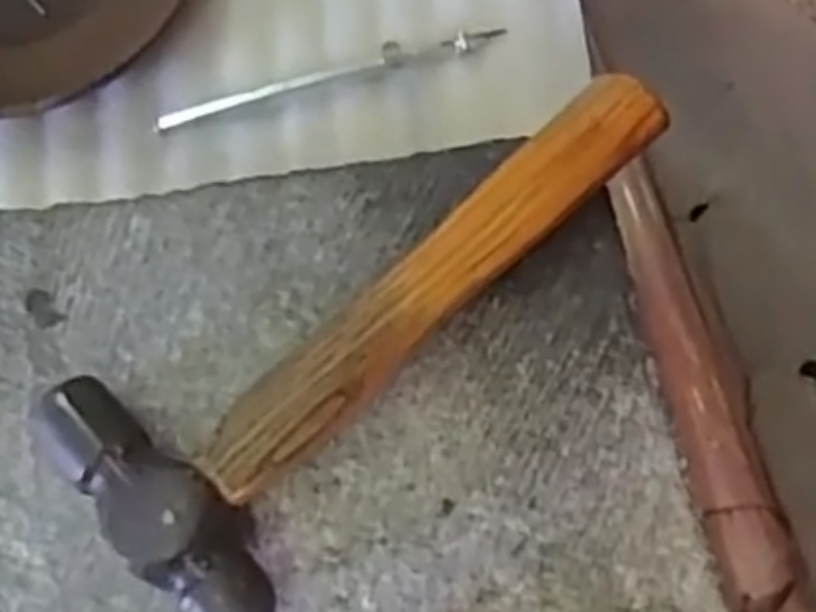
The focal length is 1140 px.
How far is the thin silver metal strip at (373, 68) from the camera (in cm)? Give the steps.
Edge pixels: (156, 119), (503, 28)
Physical span ≈ 10.9 cm
Span in pixels = √((503 - 156)² + (119 - 28)²) = 359 px
Distance = focal length × physical span / span in pixels = 1140 × 10.9 / 359 = 34.6 cm
